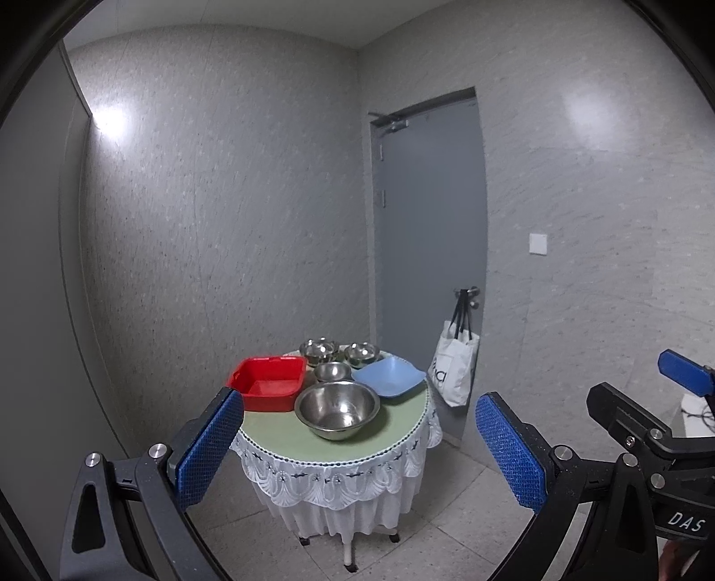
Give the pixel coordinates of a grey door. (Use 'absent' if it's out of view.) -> (429, 250)
